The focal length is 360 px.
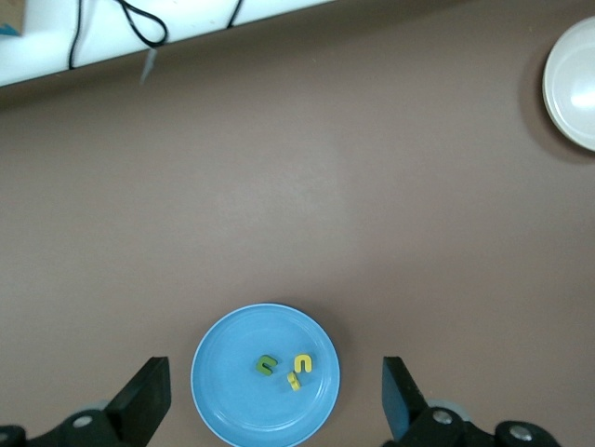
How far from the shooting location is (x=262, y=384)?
49.3 cm

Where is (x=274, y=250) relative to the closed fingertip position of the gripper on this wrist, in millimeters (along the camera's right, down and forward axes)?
(-26, -31, 343)

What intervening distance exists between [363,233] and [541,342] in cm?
30.6

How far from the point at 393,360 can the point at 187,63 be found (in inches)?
20.01

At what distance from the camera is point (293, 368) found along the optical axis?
0.49 metres

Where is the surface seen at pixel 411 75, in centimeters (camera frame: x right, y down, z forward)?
(16.2, -22.2, 52.4)

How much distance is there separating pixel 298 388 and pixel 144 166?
1.225ft

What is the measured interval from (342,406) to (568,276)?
1.249 ft

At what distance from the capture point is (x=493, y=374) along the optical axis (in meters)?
0.52

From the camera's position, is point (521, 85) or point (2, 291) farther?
point (521, 85)

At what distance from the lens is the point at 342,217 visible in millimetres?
513

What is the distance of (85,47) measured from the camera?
0.50 metres

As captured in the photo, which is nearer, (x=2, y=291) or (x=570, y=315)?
(x=2, y=291)

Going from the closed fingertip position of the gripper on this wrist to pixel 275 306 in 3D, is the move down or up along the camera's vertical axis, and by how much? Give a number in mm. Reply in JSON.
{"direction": "down", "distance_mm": 44}

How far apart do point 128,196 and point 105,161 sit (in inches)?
2.35

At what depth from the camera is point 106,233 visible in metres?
0.50

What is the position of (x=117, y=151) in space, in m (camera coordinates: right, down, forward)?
(-0.257, -0.107, 0.503)

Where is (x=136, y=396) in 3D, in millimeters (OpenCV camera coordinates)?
(-55, 56, 119)

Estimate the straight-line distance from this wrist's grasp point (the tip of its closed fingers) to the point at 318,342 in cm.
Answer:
34.5

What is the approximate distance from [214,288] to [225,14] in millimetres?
387

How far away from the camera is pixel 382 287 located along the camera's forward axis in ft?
1.68

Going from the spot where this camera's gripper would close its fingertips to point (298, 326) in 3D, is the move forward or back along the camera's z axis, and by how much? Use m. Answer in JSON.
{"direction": "forward", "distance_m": 0.332}

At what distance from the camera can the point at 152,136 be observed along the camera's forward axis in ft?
1.66

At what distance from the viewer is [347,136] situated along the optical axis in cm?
51.7
